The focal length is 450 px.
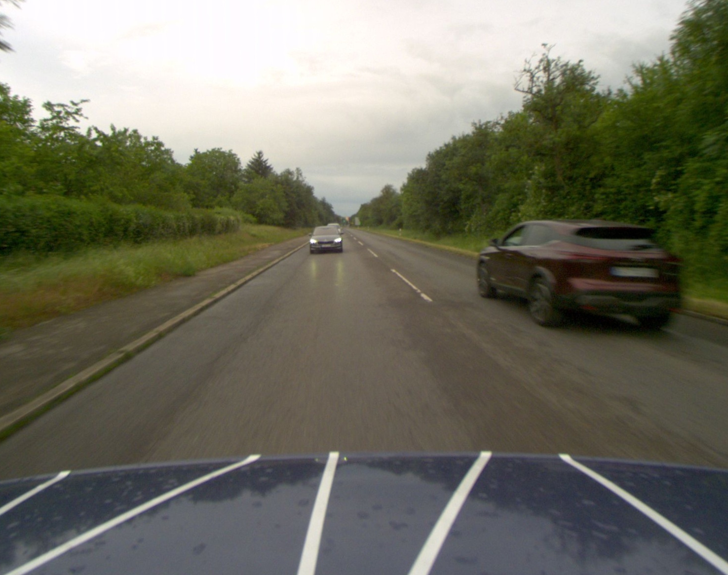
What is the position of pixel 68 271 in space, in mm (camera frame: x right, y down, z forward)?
(-6580, -375, 9588)

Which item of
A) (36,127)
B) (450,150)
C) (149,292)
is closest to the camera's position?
(149,292)

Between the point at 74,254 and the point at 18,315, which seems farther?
the point at 74,254

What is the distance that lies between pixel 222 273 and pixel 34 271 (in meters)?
5.84

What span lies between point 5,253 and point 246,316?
694 centimetres

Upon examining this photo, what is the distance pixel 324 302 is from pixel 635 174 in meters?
11.6

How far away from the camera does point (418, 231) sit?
53.2 metres

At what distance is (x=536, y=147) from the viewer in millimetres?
18914

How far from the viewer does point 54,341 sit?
626 cm

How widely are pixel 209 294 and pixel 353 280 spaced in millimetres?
4157

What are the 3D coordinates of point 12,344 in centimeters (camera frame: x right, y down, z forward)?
(-483, 76, 599)

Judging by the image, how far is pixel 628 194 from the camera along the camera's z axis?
1729 cm

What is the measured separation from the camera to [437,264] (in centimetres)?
1751

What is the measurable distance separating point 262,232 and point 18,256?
107ft

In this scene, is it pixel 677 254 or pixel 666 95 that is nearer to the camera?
pixel 677 254

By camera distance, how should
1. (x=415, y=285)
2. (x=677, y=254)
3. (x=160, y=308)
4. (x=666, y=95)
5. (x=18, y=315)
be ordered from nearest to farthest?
1. (x=677, y=254)
2. (x=18, y=315)
3. (x=160, y=308)
4. (x=415, y=285)
5. (x=666, y=95)

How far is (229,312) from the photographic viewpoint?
8.76 m

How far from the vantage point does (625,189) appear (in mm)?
16853

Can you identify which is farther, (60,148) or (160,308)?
(60,148)

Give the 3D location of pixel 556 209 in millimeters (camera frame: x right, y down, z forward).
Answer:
(8340, -3496, 19944)

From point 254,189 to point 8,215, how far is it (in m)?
54.4

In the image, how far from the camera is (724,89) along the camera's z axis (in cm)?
1186

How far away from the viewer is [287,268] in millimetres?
17112
